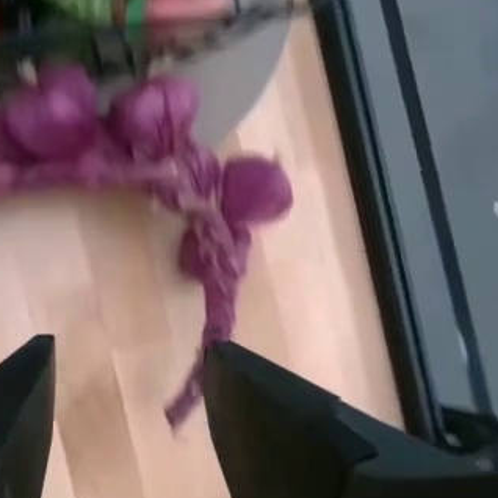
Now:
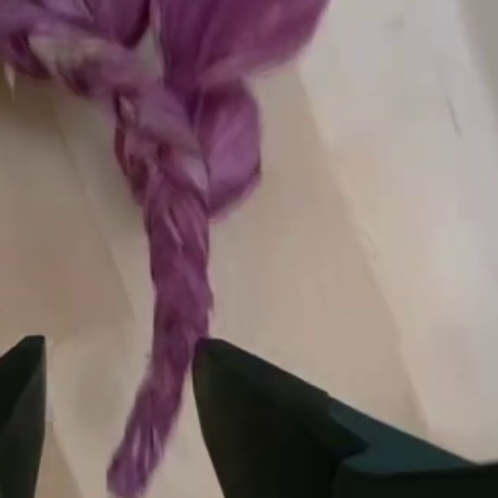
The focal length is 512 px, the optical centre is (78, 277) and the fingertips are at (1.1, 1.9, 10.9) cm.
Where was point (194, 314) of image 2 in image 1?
[229, 328]
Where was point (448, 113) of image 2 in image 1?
[321, 258]
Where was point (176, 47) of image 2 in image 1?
[229, 208]
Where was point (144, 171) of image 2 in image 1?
[209, 259]
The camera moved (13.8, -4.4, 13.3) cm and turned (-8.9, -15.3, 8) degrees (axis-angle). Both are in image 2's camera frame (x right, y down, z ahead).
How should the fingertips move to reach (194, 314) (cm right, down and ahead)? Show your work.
Same point in image 1: (229, 328)
Lens distortion: small
Without the rotation = (229, 328) rotated by (8.9, 15.3, -8) degrees = (395, 215)
Shift in x = 395 − 194 = 201 px
Pixels from centre = 395 − 78 = 317 px
Depth = (focal length × move right − pixels from centre × move ahead) ÷ shift = (512 × 13.8 − 317 × 13.3) ÷ 201 = (7065.6 − 4216.1) ÷ 201 = 2849.5 ÷ 201 = 14.2 cm
Right of the camera = (x − centre x) × depth ÷ focal length = (194 − 78) × 14.2 ÷ 512 = 3.2 cm
Down from the camera = (y − centre y) × depth ÷ focal length = (314 − 277) × 14.2 ÷ 512 = 1.0 cm
From the fingertips = (right, down, depth) − fingertips = (3.2, 1.0, 14.2) − (1.1, 1.9, 10.9) = (2.1, -0.9, 3.3) cm
Between the fingers? no
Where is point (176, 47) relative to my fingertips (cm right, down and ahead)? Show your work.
Same point in image 1: (229, 208)
Lens distortion: small
Without the rotation = (229, 208) rotated by (8.9, 15.3, -8) degrees = (385, 75)
Shift in x = 385 − 176 = 209 px
Pixels from centre = 385 − 78 = 307 px
Depth = (focal length × move right − pixels from centre × move ahead) ÷ shift = (512 × 13.8 − 307 × 13.3) ÷ 209 = (7065.6 − 4083.1) ÷ 209 = 2982.5 ÷ 209 = 14.3 cm
Right of the camera = (x − centre x) × depth ÷ focal length = (176 − 78) × 14.3 ÷ 512 = 2.7 cm
Down from the camera = (y − centre y) × depth ÷ focal length = (47 − 277) × 14.3 ÷ 512 = -6.4 cm
From the fingertips = (right, down, depth) − fingertips = (2.7, -6.4, 14.3) − (1.1, 1.9, 10.9) = (1.6, -8.3, 3.4) cm
Between the fingers? no
